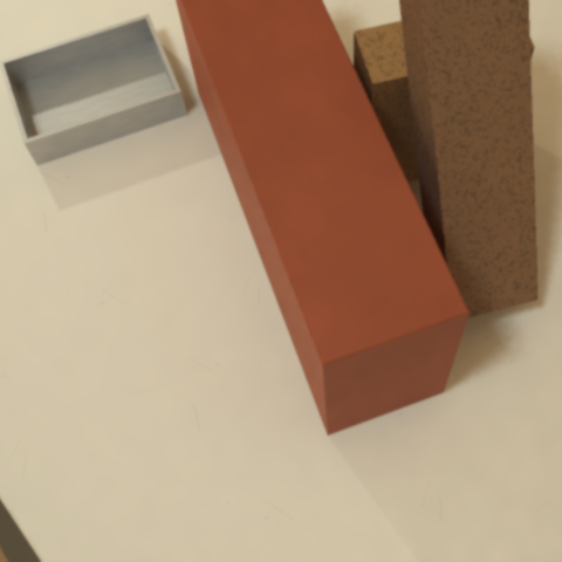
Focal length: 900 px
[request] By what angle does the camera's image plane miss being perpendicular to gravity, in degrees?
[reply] ~25 deg
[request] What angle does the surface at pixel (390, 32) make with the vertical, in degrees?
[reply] ~90 deg
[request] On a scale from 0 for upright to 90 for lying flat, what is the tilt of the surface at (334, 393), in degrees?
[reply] ~0 deg
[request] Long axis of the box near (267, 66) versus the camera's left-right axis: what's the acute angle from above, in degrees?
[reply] ~71 deg
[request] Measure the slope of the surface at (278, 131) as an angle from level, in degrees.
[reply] ~0 deg
